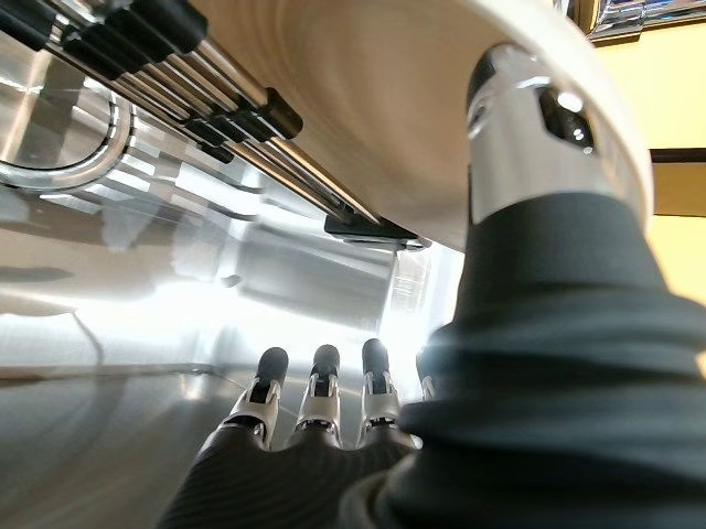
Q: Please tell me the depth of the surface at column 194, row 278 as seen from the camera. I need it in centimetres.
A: 36.5 centimetres
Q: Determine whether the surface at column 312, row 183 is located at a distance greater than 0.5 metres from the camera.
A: no
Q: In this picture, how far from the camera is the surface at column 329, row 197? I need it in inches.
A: 9.9 inches
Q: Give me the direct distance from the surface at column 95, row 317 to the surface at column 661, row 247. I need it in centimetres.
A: 50.3 centimetres
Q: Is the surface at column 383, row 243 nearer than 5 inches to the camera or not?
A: no
